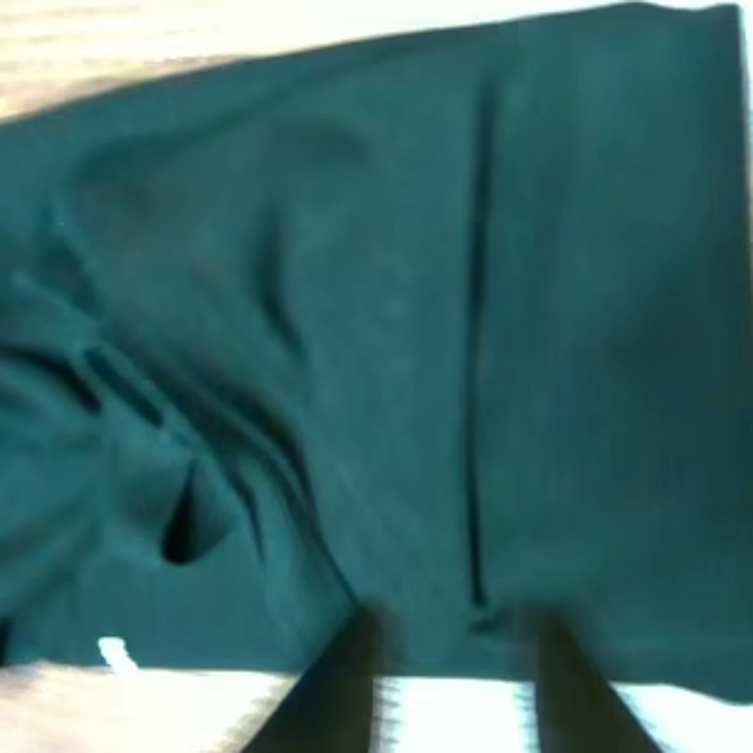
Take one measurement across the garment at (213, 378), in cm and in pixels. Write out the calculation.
True size ≈ 20.9 cm
Endpoints: (190, 75), (235, 668)
Apparent size = √((235 - 190)² + (668 - 75)²) = 595 px
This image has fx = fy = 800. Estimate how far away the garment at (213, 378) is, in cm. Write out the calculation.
Distance from the camera = focal length × true size / apparent size = 800 × 20.9 / 595 = 28.1 cm
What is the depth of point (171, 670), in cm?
31.2
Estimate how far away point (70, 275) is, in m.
0.267
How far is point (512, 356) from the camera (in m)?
0.235
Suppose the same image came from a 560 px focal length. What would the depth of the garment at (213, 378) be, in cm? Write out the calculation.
Distance from the camera = focal length × true size / apparent size = 560 × 20.9 / 595 = 19.7 cm
